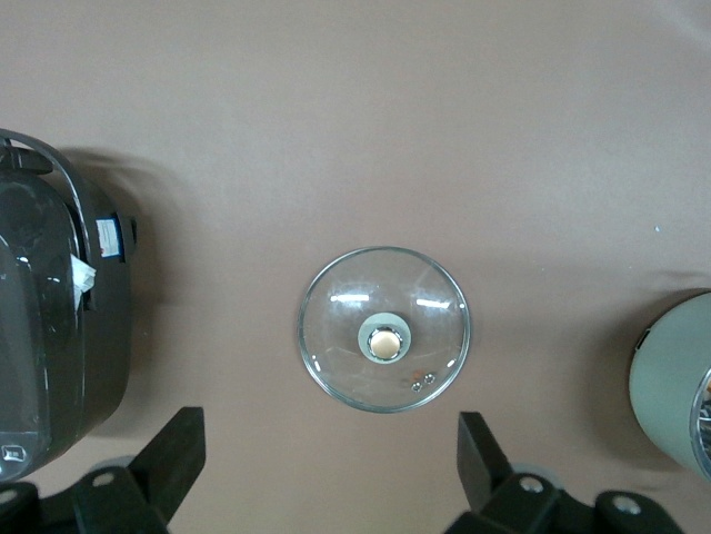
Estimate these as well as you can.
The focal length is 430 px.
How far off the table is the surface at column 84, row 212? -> 13.5 cm.
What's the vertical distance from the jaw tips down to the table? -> 43.8 cm.
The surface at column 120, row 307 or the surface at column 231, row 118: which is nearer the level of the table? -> The surface at column 231, row 118.
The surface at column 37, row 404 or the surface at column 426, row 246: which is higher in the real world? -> The surface at column 37, row 404.
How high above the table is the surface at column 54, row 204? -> 13.9 cm.
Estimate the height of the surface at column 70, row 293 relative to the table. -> 14.7 cm.
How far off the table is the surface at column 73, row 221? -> 13.2 cm.
